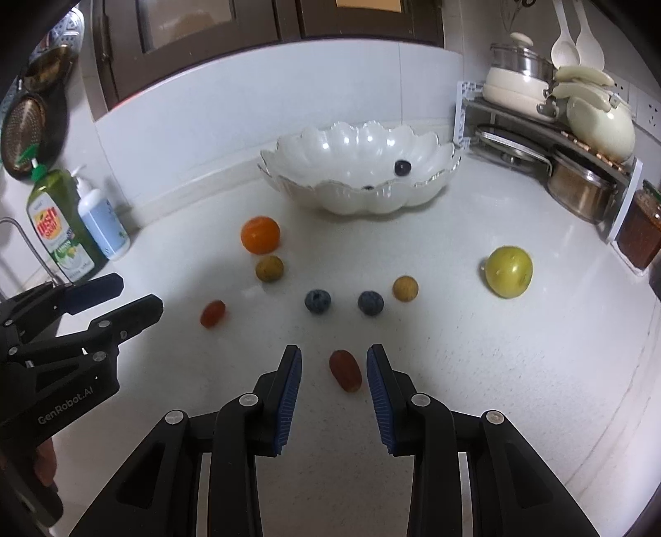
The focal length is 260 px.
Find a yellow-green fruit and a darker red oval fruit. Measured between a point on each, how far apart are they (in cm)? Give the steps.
Yellow-green fruit: at (508, 269), depth ≈ 18.2 cm
Darker red oval fruit: at (345, 370), depth ≈ 16.9 cm
Offset in the image plane ≈ 15.9 cm
Depth offset = 18.2 − 16.9 = 1.3 cm
Straight-line distance = √(offset in the image plane² + depth offset²) = √(15.9² + 1.3²) = 16.0 cm
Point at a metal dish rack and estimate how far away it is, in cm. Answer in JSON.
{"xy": [469, 92], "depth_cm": 36.4}
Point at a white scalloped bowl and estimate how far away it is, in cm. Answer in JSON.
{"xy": [341, 168], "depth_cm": 40.0}
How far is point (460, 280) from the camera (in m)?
0.228
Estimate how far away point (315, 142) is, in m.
0.403
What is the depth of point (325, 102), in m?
0.383
